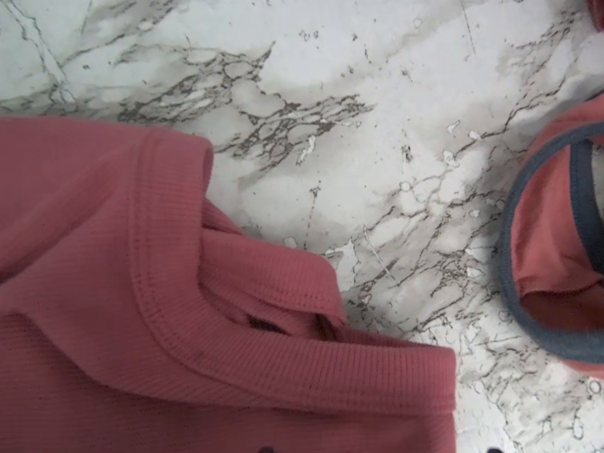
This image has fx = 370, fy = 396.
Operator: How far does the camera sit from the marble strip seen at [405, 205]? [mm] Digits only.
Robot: 169
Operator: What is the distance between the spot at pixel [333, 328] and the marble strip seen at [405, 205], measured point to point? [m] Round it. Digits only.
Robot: 0.07
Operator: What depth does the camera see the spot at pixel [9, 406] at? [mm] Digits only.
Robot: 128
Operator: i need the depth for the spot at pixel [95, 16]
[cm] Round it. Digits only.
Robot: 21
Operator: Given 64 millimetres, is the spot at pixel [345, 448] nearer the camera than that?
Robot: no
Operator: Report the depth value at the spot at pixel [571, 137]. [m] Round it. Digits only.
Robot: 0.14
